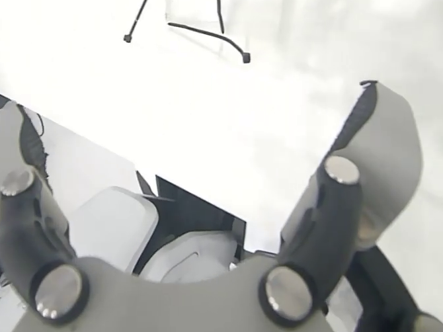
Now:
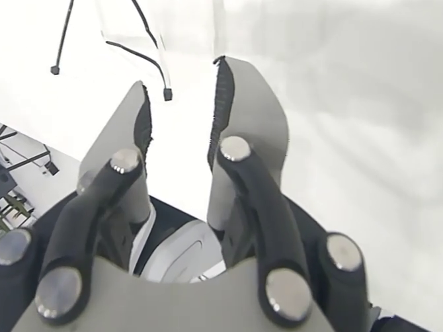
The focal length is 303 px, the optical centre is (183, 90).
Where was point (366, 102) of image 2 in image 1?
[415, 87]
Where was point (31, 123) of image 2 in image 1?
[59, 106]
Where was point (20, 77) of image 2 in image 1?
[62, 58]
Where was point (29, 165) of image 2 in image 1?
hidden
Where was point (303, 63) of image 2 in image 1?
[361, 50]
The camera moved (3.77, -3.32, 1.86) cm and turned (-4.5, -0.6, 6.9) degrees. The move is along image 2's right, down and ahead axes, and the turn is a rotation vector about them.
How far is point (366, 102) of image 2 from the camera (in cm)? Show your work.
Same point in image 1: (415, 87)
Lens distortion: small
With the camera's turn undone = (415, 87) rotated by (4.5, 0.6, -6.9) degrees = (418, 35)
Disparity in y = 35 - 102 = -67 px
Pixels from centre = 35 - 90 = -55 px
Depth = (focal length * move down - pixels from centre * move ahead) / disparity = (303 * (-3.32) - (-55) * 1.86) / (-67) = (-1005.96 - (-102.3)) / (-67) = -903.66 / (-67) = 13.5 cm
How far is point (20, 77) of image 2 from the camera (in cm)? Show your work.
Same point in image 1: (62, 58)
Lens distortion: too large to triangulate
Depth by eye ~ 33.0 cm
